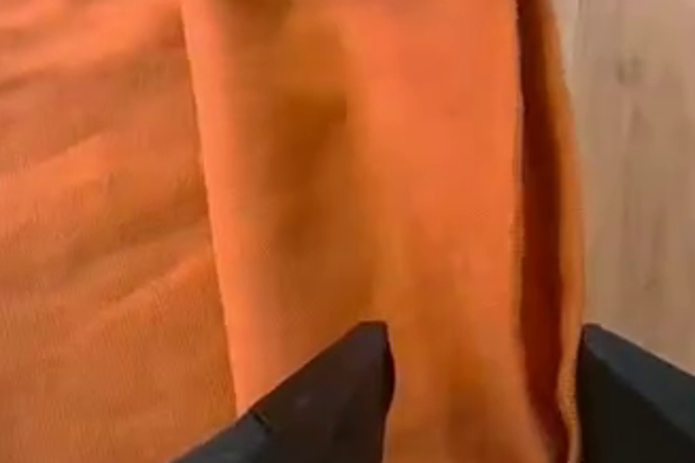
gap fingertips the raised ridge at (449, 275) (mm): 30
